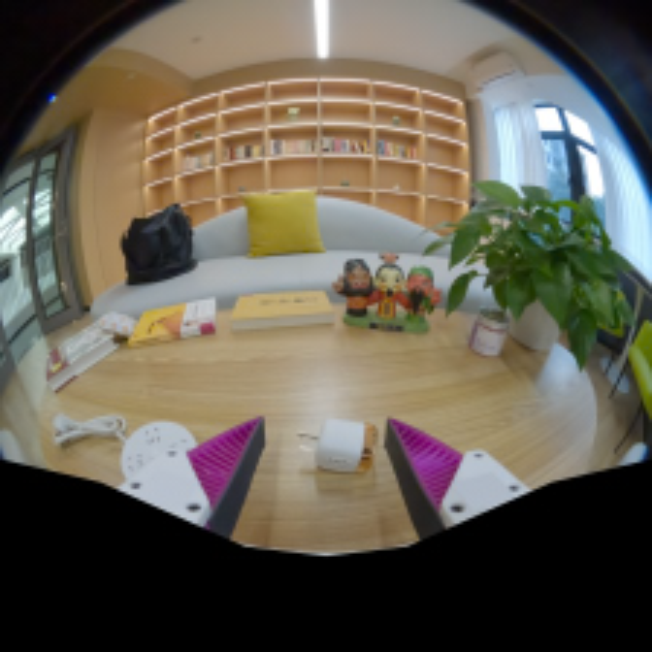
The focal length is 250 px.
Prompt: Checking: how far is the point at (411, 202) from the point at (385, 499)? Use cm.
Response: 302.3cm

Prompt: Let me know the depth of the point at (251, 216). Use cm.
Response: 123.2cm

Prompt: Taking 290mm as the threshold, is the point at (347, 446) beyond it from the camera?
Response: no

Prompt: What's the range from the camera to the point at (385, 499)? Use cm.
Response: 19.3cm

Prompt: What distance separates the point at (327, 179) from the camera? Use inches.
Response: 95.0in

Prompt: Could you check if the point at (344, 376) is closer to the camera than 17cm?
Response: no

